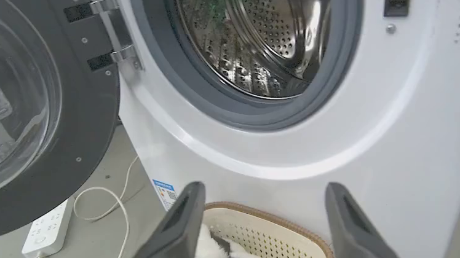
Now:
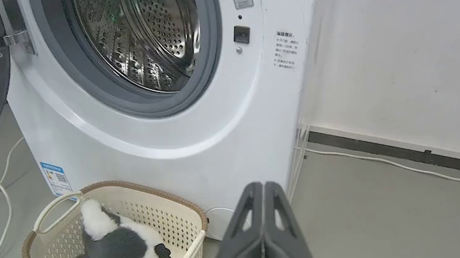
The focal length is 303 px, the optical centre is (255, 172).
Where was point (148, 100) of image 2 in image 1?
[259, 110]
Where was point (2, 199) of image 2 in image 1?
[120, 214]
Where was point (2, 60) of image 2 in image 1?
[111, 78]
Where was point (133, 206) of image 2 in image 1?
[243, 231]
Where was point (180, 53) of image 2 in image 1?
[289, 53]
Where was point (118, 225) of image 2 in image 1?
[229, 255]
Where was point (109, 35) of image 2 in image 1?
[215, 43]
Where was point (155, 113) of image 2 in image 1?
[268, 125]
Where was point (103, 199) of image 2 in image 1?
[211, 221]
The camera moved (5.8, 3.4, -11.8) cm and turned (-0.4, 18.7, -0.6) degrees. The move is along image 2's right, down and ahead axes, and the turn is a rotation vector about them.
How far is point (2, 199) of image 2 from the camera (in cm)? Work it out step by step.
Match in image 1: (120, 214)
Lens distortion: too large to triangulate
Estimated depth ≈ 81.6 cm
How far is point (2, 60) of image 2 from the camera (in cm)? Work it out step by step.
Match in image 1: (111, 78)
Lens distortion: too large to triangulate
Estimated depth ≈ 50.7 cm
